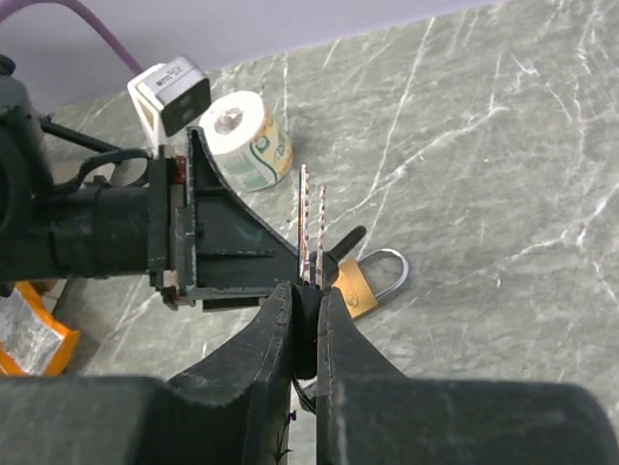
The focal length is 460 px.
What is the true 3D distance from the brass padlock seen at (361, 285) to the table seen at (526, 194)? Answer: 20.7 cm.
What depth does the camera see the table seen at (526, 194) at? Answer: 49.6 cm.
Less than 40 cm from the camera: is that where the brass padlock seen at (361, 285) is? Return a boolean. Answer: False
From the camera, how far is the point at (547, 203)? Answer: 48.2 cm.
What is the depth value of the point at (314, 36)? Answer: 75.0 cm.
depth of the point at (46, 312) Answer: 60.2 cm.
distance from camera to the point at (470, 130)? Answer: 56.3 cm.
